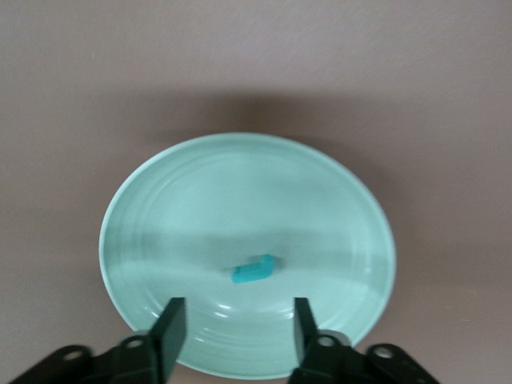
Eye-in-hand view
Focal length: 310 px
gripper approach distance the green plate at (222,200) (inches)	2.1
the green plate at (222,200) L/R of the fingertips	left
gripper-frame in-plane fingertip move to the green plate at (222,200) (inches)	0.6 left, then 2.1 up
